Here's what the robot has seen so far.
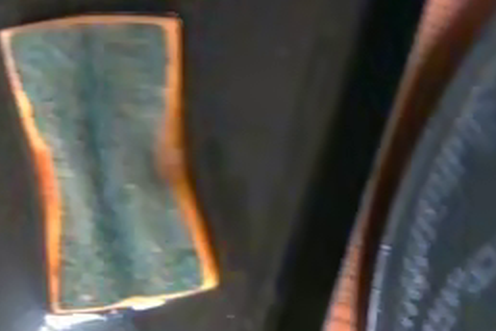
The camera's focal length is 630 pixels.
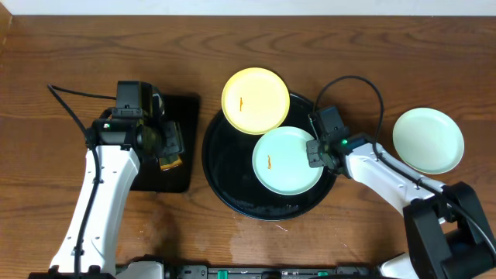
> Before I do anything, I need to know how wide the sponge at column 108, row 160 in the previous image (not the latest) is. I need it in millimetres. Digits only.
45
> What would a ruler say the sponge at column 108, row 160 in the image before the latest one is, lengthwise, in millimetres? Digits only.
89
